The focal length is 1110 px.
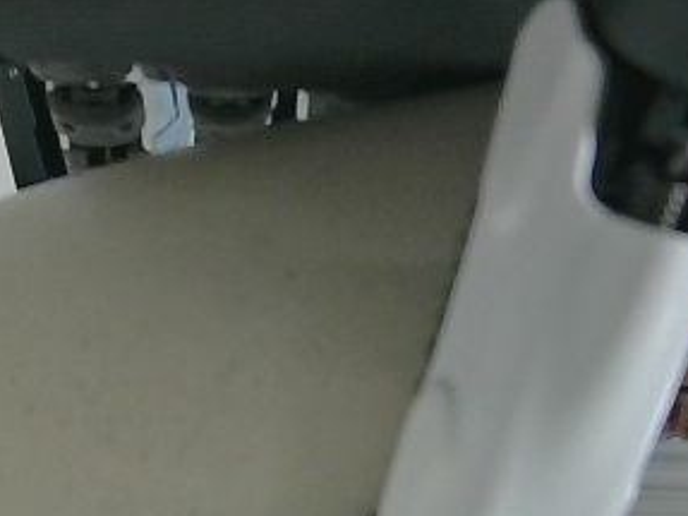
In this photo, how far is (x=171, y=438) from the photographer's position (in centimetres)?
11.8

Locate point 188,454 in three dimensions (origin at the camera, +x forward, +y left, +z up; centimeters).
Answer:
(11.7, 1.7, -2.1)

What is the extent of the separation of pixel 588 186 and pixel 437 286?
0.105 ft

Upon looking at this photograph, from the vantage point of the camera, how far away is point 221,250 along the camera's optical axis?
0.404ft

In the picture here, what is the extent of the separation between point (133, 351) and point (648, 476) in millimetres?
501

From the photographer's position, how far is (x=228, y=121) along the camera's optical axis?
0.504 ft

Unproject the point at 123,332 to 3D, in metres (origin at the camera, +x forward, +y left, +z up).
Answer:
(0.123, 0.025, -0.008)

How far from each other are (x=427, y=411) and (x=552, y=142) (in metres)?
0.026

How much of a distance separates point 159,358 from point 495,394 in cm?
4.4

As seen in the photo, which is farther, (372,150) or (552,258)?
(372,150)

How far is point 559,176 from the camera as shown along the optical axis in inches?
3.33

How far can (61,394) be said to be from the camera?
0.404 ft

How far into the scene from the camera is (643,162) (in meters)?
0.084

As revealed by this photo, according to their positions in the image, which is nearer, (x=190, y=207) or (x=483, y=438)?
(x=483, y=438)

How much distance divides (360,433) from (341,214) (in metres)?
0.024

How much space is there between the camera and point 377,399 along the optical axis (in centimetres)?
11.2

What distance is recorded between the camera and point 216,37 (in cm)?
10.7

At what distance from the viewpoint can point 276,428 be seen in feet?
0.377

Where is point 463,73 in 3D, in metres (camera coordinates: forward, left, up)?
(0.116, -0.012, 0.018)

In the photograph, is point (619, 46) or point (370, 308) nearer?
point (619, 46)
